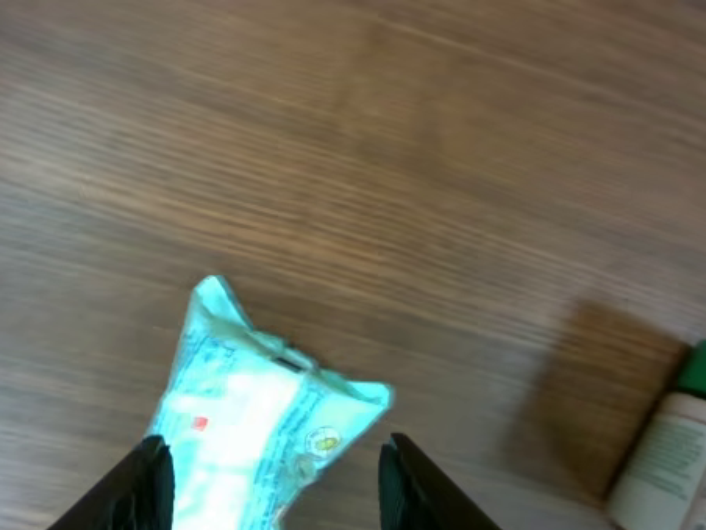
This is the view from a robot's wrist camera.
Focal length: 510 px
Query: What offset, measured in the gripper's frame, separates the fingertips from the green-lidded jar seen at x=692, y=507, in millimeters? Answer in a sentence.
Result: Seen from the gripper's frame, the fingertips reach the green-lidded jar seen at x=692, y=507 by moving 143 millimeters to the right, 73 millimeters down and 51 millimeters forward.
